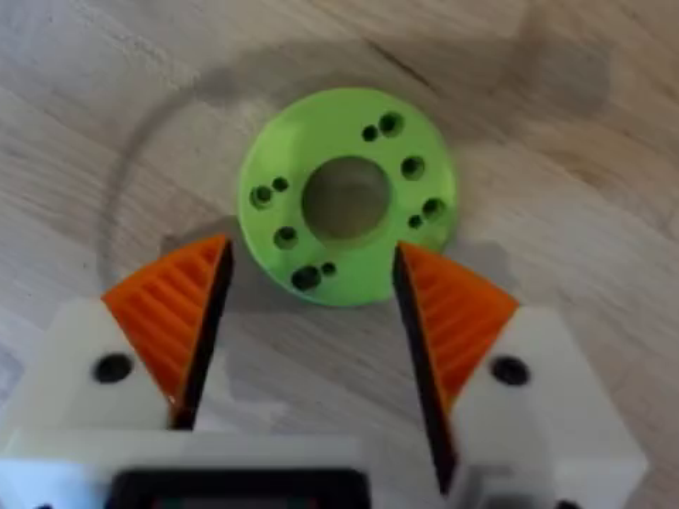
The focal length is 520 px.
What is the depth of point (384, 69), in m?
0.216
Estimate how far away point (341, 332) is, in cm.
24.2
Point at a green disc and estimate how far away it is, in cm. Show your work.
Location: (347, 125)
Opposite edges: (266, 269), (426, 118)
Size in pixels = √((426 - 266)² + (269 - 118)²) = 220 px
Physical size ≈ 8.7 cm
Distance = focal length · physical size / size in pixels = 520 · 8.7 / 220 = 20.6 cm
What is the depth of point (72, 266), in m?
0.234
